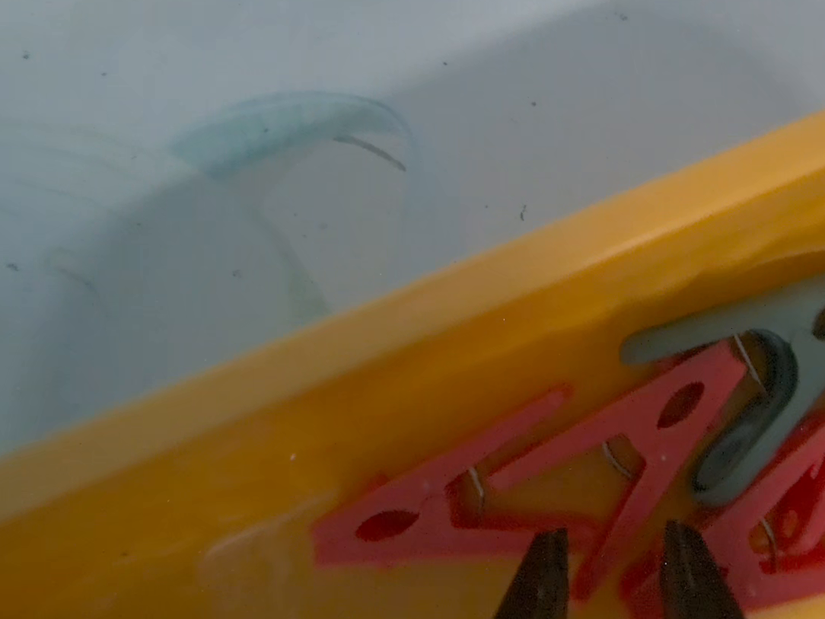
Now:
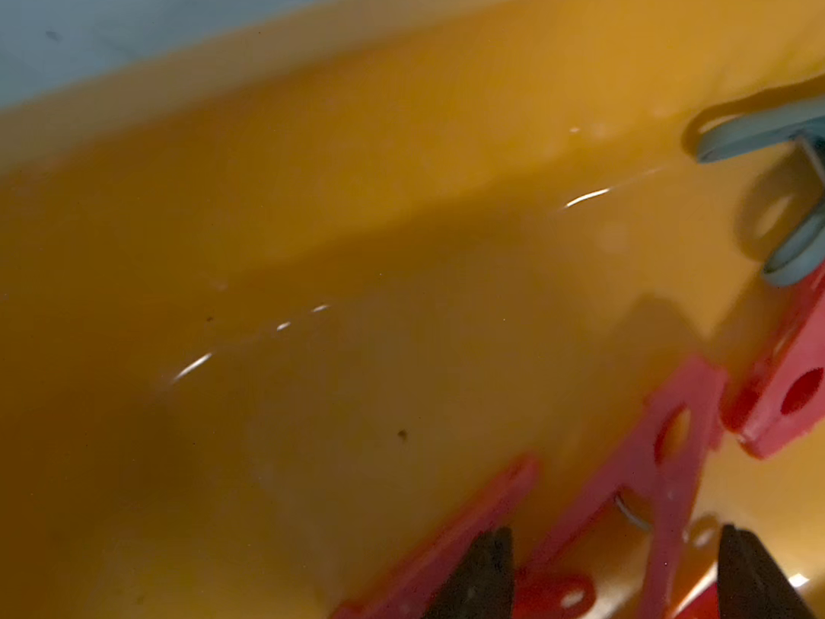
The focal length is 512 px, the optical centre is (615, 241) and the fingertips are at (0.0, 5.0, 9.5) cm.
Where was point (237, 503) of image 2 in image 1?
out of view
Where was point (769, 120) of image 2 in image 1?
[694, 333]
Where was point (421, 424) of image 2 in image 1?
out of view
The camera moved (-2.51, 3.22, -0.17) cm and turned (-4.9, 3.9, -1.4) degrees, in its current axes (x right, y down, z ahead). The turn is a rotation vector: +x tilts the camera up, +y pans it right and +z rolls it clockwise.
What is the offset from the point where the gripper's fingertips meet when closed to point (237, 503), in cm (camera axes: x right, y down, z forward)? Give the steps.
Same point in image 1: out of view, so can't triangulate
Depth ≈ 10.1 cm
Right of the camera ≈ -7.5 cm
Down from the camera ≈ 4.8 cm
Offset = (right, down, depth) − fingertips = (-7.5, 4.8, 10.1) − (0.0, 5.0, 9.5) = (-7.5, -0.2, 0.6) cm
Would the fingertips close on that exact spot? no
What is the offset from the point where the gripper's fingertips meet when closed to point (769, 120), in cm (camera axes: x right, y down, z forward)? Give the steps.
Same point in image 1: (694, 333)
Lens distortion: small
With the camera's turn undone = (694, 333) rotated by (4.9, -3.9, 1.4) degrees = (656, 289)
Parallax in y = 289 − 120 = 169 px
Pixels from centre = 289 − 241 = 48 px
Depth = (focal length × move down − pixels from centre × move ahead) / parallax = (512 × 3.22 − 48 × (-0.17)) / 169 = (1648.64 − (-8.16)) / 169 = 1656.8 / 169 = 9.8 cm
Right of the camera = (x − centre x) × depth / focal length = (769 − 615) × 9.8 / 512 = 2.9 cm
Down from the camera = (y − centre y) × depth / focal length = (120 − 241) × 9.8 / 512 = -2.3 cm
Offset = (right, down, depth) − fingertips = (2.9, -2.3, 9.8) − (0.0, 5.0, 9.5) = (2.9, -7.3, 0.3) cm
Would the fingertips close on that exact spot? no
